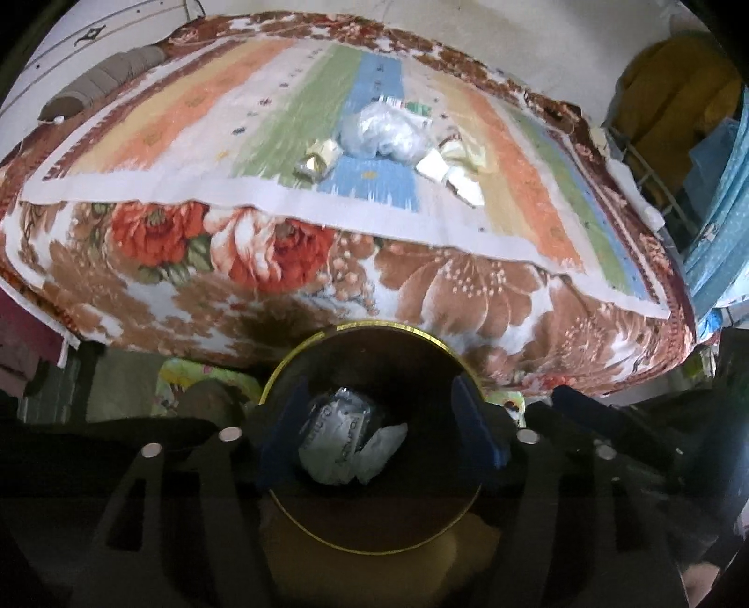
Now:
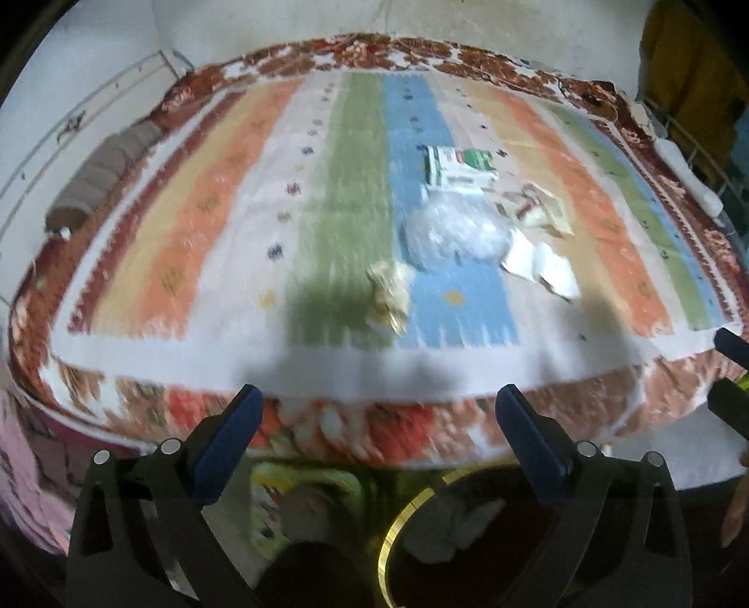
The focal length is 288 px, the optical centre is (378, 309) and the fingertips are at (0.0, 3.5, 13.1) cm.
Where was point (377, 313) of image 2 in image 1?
[304, 159]
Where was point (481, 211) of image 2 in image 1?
[403, 119]
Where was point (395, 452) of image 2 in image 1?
[293, 271]
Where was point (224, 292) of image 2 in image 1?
[190, 149]
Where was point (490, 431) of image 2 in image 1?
[384, 268]
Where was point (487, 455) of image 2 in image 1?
[379, 294]
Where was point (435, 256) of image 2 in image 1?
[359, 142]
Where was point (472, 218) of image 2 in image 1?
[394, 121]
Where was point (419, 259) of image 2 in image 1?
[347, 144]
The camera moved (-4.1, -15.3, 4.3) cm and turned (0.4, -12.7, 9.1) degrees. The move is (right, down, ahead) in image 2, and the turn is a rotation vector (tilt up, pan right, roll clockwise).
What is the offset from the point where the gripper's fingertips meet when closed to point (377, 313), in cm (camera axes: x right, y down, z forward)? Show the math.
Same point in image 1: (304, 159)
Lens distortion: too large to triangulate
Estimated depth: about 24.2 cm
Right of the camera = (x - centre x) * depth / focal length = (377 - 378) * 24.2 / 288 = -0.1 cm
Down from the camera = (y - centre y) * depth / focal length = (313 - 309) * 24.2 / 288 = 0.3 cm
Offset = (right, down, depth) - fingertips = (-0.1, 0.3, 24.2) - (0.0, 3.5, 13.1) = (-0.1, -3.2, 11.1) cm
Between the fingers? no
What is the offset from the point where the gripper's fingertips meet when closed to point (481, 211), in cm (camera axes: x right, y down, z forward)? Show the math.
Same point in image 1: (403, 119)
Lens distortion: too large to triangulate
Estimated depth: about 26.8 cm
Right of the camera: about 10.5 cm
Down from the camera: about -9.9 cm
Offset = (right, down, depth) - fingertips = (10.5, -9.9, 26.8) - (0.0, 3.5, 13.1) = (10.5, -13.4, 13.7) cm
Between the fingers? no
